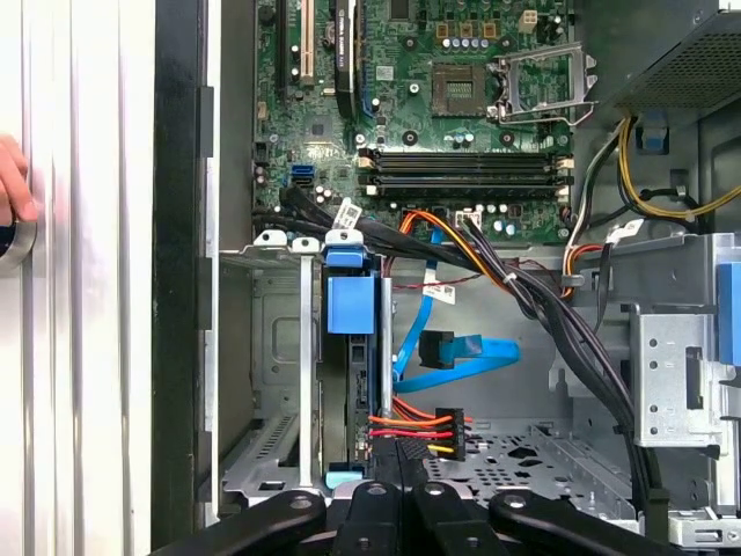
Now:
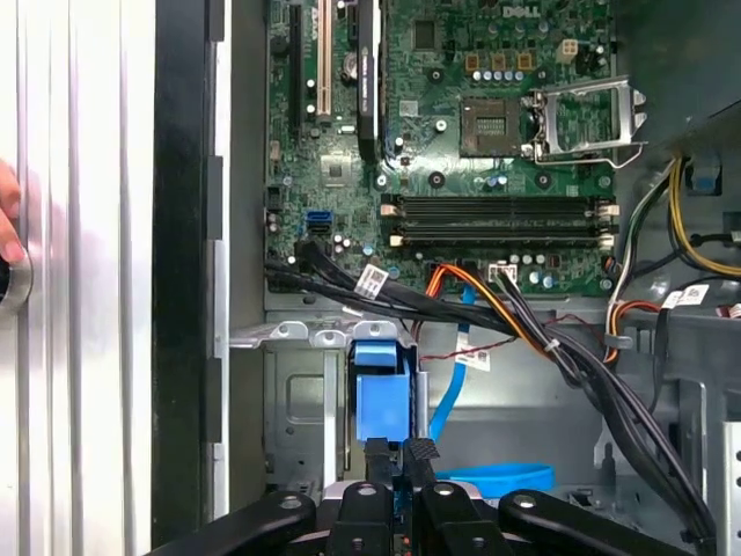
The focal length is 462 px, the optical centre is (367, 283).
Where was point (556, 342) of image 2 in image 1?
[513, 275]
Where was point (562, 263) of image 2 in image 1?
[523, 213]
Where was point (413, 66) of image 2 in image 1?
[389, 35]
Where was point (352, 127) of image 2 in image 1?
[333, 89]
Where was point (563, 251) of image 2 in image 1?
[524, 203]
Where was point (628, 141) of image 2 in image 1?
[581, 101]
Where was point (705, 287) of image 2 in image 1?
[641, 221]
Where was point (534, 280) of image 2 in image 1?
[498, 229]
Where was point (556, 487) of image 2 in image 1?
[519, 418]
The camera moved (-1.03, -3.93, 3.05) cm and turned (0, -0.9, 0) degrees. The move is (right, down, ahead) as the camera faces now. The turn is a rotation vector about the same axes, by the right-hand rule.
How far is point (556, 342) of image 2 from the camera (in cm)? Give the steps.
Match in image 1: (513, 275)
Lens distortion: small
Without the rotation = (513, 275) rotated by (0, 0.9, 0) degrees = (521, 275)
Shift in y = 275 − 342 = -67 px
Pixels from centre = 275 − 283 = -8 px
Depth = (focal length × move down − pixels from centre × move ahead) / shift = (462 × (-3.93) − (-8) × 3.05) / (-67) = (-1815.66 − (-24.4)) / (-67) = -1791.26 / (-67) = 26.7 cm
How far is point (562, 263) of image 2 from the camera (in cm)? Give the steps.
Match in image 1: (523, 213)
Lens distortion: small
Without the rotation = (523, 213) rotated by (0, 0.9, 0) degrees = (531, 213)
Shift in y = 213 − 263 = -50 px
Pixels from centre = 213 − 283 = -70 px
Depth = (focal length × move down − pixels from centre × move ahead) / shift = (462 × (-3.93) − (-70) × 3.05) / (-50) = (-1815.66 − (-213.5)) / (-50) = -1602.16 / (-50) = 32.0 cm
